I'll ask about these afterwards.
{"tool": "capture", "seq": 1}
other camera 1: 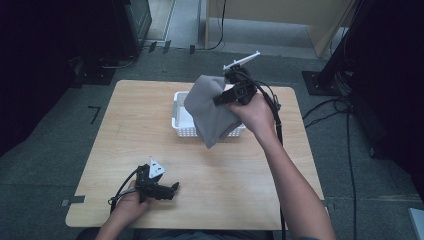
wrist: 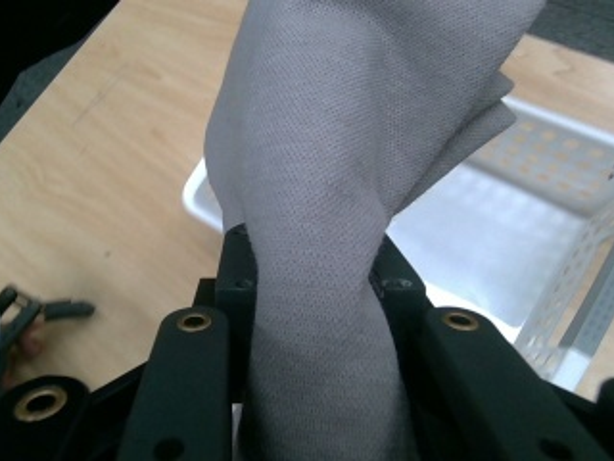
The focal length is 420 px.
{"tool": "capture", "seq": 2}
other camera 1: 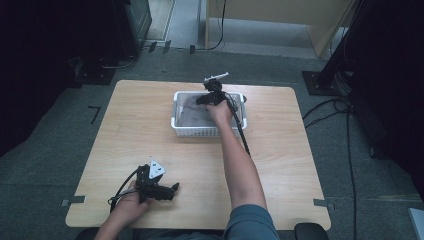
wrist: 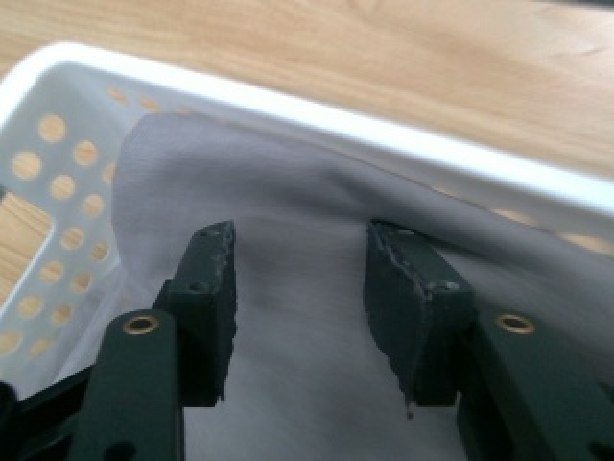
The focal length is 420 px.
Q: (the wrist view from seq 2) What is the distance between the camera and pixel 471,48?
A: about 0.178 metres
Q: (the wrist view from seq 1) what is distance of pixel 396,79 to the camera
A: about 0.084 metres
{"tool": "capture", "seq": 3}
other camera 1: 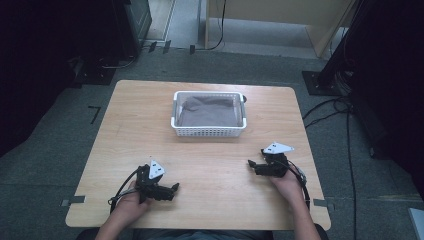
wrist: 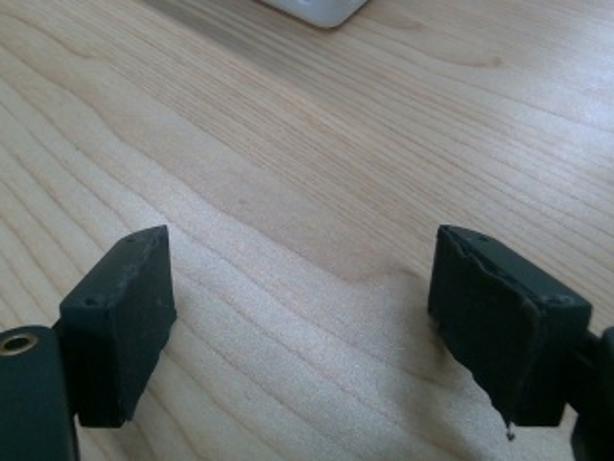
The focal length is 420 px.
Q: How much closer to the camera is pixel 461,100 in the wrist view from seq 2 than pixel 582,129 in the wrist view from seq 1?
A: 0.099 metres
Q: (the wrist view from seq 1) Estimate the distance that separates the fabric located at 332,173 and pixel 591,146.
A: about 0.265 metres
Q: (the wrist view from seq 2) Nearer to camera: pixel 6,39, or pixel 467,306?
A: pixel 467,306
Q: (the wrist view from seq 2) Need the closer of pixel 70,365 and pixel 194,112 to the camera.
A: pixel 194,112
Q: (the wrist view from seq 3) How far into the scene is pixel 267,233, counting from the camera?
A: about 0.117 metres
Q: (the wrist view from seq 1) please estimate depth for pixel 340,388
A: about 0.069 metres
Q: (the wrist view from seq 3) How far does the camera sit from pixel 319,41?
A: about 0.160 metres
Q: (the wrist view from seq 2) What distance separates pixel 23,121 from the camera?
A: about 0.117 metres
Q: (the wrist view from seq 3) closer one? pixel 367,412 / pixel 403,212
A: pixel 367,412
